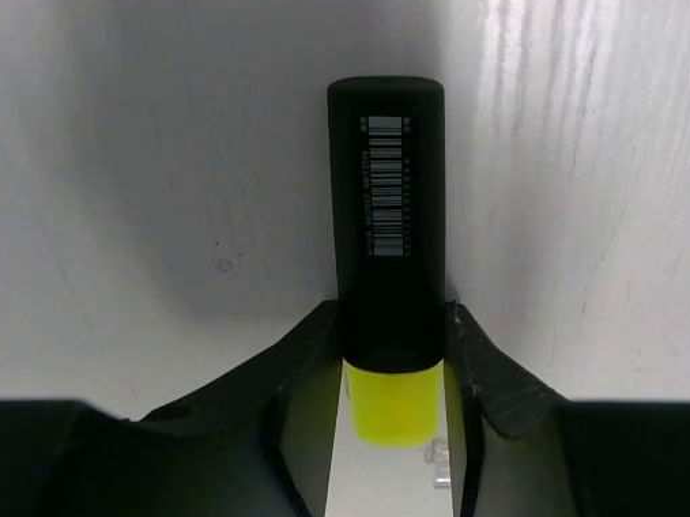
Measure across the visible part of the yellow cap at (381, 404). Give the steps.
Physical size ≈ 2.4 cm
Opposite edges: (351, 404), (437, 404)
Size in the image = 437 - 351 = 86 px
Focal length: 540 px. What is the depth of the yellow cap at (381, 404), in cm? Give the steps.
Distance from the camera = focal length * physical size / size in the image = 540 * 2.4 / 86 = 15.1 cm
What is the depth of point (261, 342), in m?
0.15
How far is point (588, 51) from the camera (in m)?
0.11
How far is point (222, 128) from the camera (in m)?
0.12
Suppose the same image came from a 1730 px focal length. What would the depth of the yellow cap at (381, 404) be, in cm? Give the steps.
Distance from the camera = focal length * physical size / size in the image = 1730 * 2.4 / 86 = 48.3 cm
